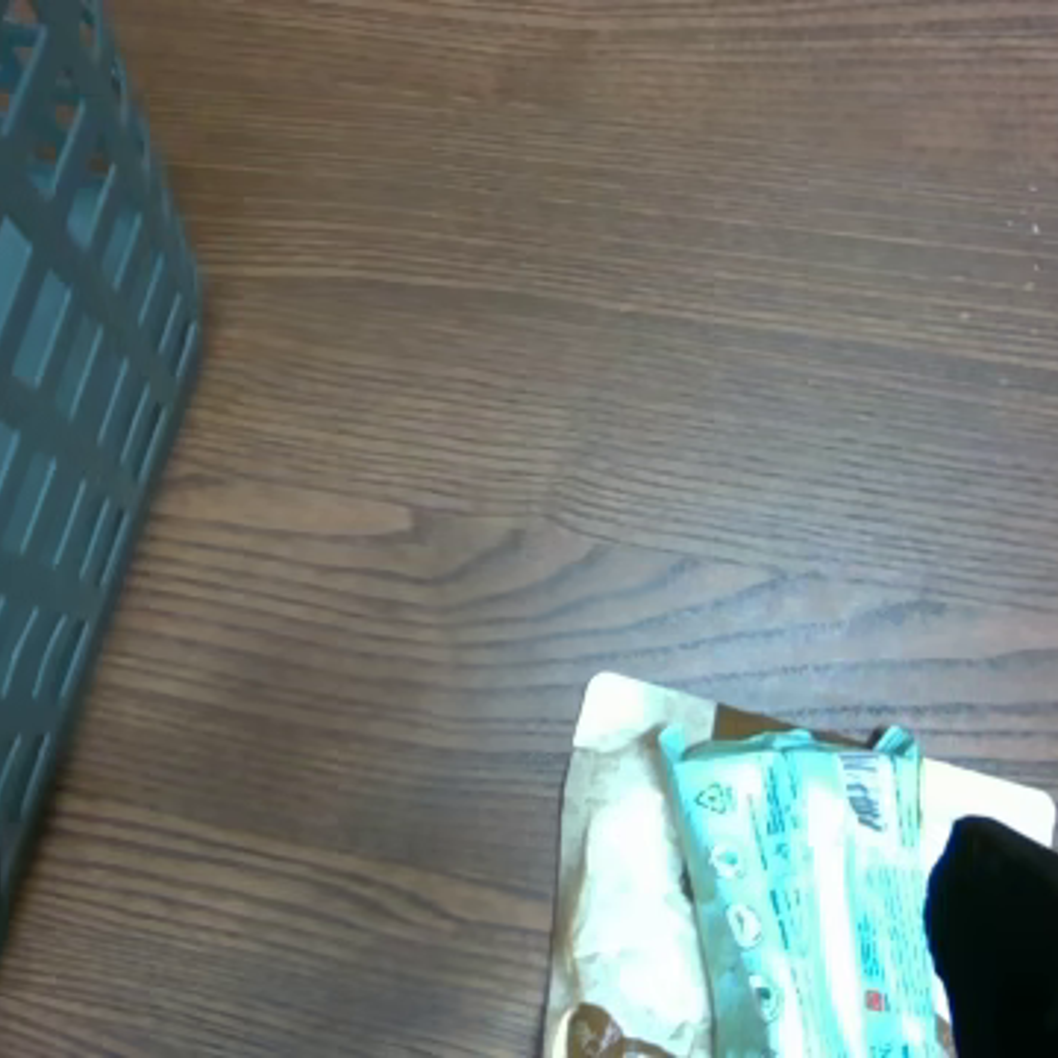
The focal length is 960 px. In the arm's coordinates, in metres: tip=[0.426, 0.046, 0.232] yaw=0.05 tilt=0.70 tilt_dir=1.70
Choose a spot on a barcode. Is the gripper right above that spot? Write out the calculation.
Barcode: at (865, 789)
Where the gripper would land: (475, 799)
Error right in the image ≈ 0.119 m
Error up in the image ≈ 0.004 m
Image right, in the arm's axes = (cos(yaw), sin(yaw)) = (cos(0.05), sin(0.05)) = (0.999, 0.050)
Image up, in the arm's axes = (-sin(yaw), cos(yaw)) = (-0.050, 0.999)
Move = error right · image right + error up · image up = 0.119 · (0.999, 0.050) + 0.004 · (-0.050, 0.999) = (0.119, 0.010) m
New position = tip + move = (0.426, 0.046) + (0.119, 0.010) = (0.545, 0.056) m
Length of the move = √(0.119² + 0.010²) = 0.119 m
Lined up (within 0.02 m)? 0.119 ≥ 0.02, so no
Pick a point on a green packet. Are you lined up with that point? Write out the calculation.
Green packet: at (800, 809)
Where the gripper would land: (475, 799)
Error right in the image ≈ 0.098 m
Error up in the image ≈ -0.002 m
Image right, in the arm's axes = (cos(yaw), sin(yaw)) = (cos(0.05), sin(0.05)) = (0.999, 0.050)
Image up, in the arm's axes = (-sin(yaw), cos(yaw)) = (-0.050, 0.999)
Move = error right · image right + error up · image up = 0.098 · (0.999, 0.050) + (-0.002) · (-0.050, 0.999) = (0.098, 0.003) m
New position = tip + move = (0.426, 0.046) + (0.098, 0.003) = (0.524, 0.049) m
Length of the move = √(0.098² + 0.003²) = 0.098 m
Lined up (within 0.02 m)? 0.098 ≥ 0.02, so no
